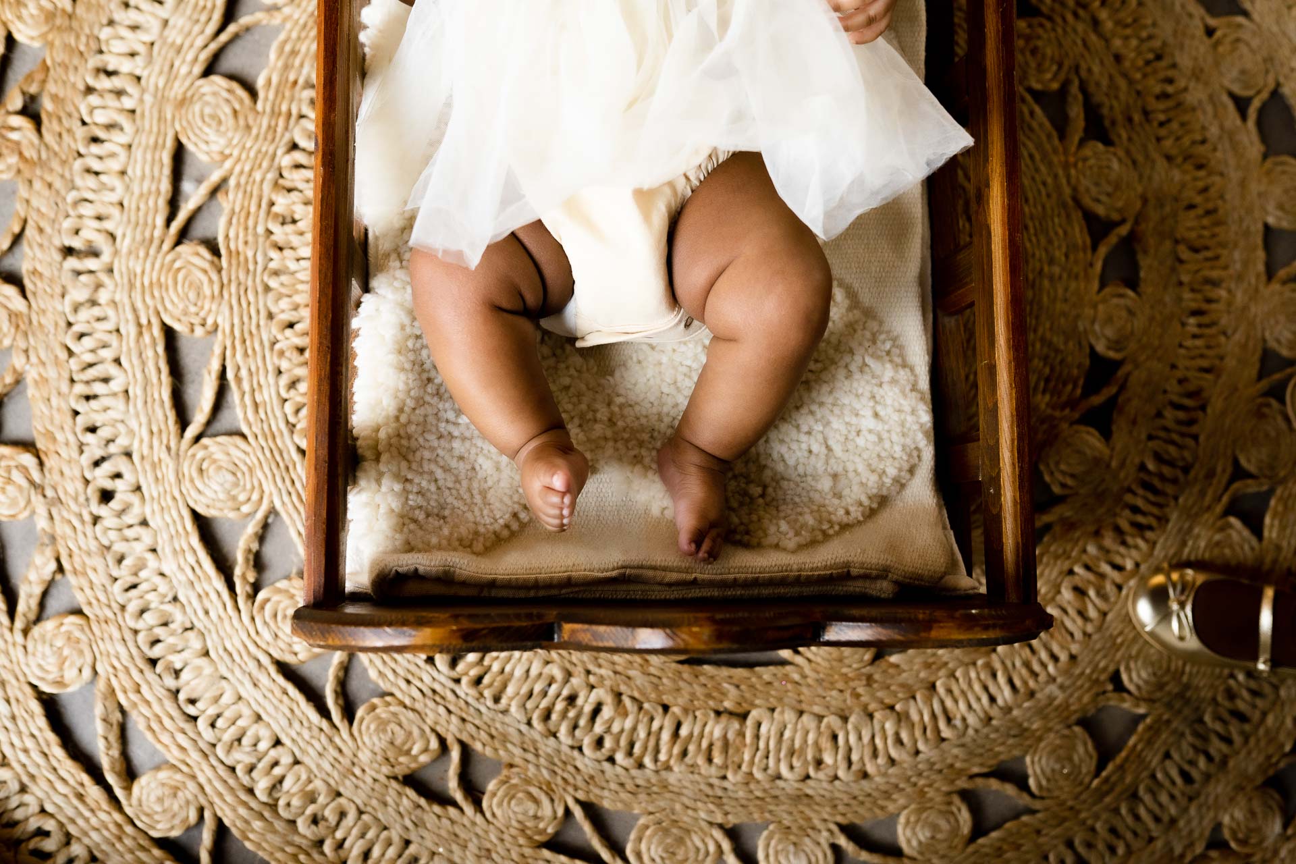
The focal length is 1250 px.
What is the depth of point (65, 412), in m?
0.777
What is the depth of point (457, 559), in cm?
66.7
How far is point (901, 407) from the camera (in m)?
0.735
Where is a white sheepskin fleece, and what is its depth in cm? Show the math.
Position in the image: (626, 434)
Edge pixels: (358, 434), (929, 426)
Span in pixels = √((929 − 358)² + (434 − 426)²) = 571 px
Physical span ≈ 33.0 cm
Distance = focal length × physical span / span in pixels = 1250 × 33.0 / 571 = 72.2 cm
